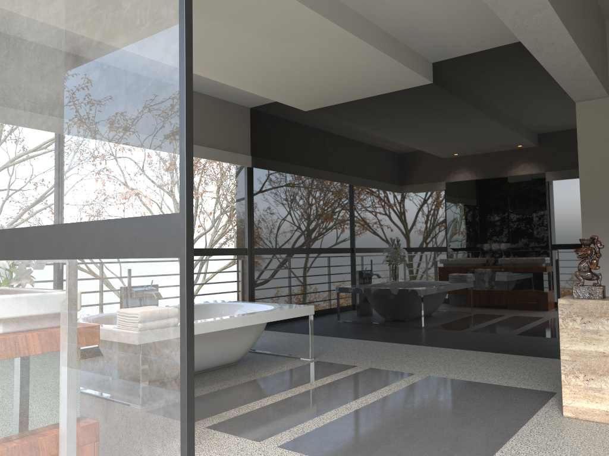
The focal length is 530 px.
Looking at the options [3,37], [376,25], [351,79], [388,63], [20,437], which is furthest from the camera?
[351,79]

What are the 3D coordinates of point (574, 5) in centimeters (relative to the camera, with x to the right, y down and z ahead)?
(176, -142, 344)

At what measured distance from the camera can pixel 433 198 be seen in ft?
18.2

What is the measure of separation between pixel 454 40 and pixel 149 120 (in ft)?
10.3

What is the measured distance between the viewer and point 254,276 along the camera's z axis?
7045 mm

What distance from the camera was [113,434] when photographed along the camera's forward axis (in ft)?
7.67

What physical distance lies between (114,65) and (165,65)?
421mm

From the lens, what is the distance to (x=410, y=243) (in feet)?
18.7

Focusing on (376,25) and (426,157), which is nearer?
(376,25)

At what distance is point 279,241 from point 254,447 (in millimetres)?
4189

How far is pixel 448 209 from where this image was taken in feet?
17.9

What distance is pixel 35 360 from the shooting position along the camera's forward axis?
2.59 meters

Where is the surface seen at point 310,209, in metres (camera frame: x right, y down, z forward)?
(0.08, -0.17, 6.52)

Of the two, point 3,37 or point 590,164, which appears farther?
point 590,164

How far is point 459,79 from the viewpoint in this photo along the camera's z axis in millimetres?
5422

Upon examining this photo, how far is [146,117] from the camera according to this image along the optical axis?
3.35 meters

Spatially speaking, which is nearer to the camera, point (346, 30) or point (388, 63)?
point (346, 30)

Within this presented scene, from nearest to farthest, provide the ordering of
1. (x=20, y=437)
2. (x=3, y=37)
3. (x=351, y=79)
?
1. (x=20, y=437)
2. (x=3, y=37)
3. (x=351, y=79)

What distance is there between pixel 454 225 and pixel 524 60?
1715 millimetres

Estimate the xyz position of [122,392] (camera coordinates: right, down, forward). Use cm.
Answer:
(-69, 65, 201)

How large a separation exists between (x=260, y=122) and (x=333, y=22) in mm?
3095

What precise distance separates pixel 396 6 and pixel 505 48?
147 cm

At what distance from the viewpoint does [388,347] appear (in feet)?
18.0
